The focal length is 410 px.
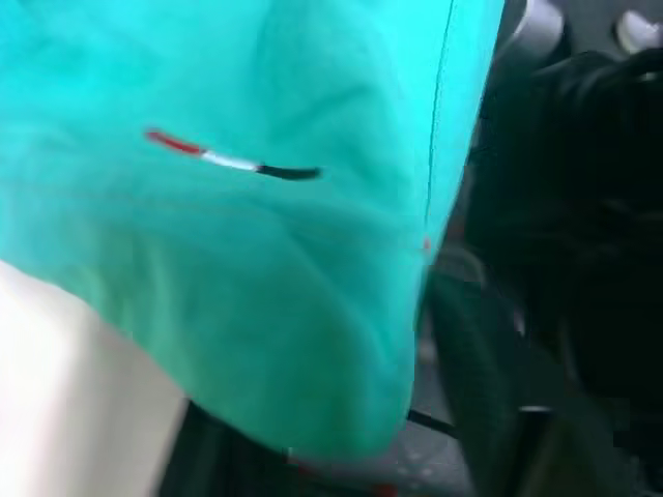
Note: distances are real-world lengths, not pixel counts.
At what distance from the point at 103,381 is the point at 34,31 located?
0.122 m

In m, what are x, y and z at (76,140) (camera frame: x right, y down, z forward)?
(-0.081, -0.035, 0.128)

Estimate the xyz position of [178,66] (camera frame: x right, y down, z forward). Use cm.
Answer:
(-5.1, -6.1, 13.4)

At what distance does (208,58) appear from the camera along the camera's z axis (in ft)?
0.425

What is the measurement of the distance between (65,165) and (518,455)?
14.0cm

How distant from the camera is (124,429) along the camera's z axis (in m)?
0.128

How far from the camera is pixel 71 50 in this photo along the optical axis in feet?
0.459

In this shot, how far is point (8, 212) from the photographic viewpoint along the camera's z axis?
0.121 m

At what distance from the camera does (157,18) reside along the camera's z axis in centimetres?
13.9

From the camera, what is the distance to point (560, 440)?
0.230 ft

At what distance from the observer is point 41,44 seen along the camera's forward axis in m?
0.140

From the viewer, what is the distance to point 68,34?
5.52 inches

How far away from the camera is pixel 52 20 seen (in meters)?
0.140

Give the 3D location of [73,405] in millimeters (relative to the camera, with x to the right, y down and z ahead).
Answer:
(-80, 48, 125)
